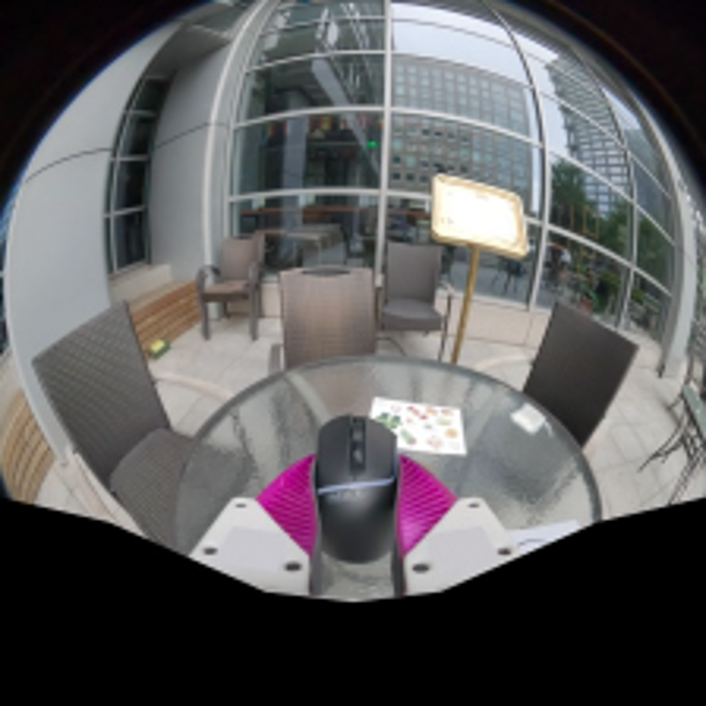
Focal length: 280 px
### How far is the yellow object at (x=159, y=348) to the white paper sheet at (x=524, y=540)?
Just about 2.93 meters.

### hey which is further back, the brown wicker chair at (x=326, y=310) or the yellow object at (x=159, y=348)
The yellow object, it's more distant.

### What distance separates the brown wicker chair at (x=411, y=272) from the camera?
Maybe 2.46 meters.

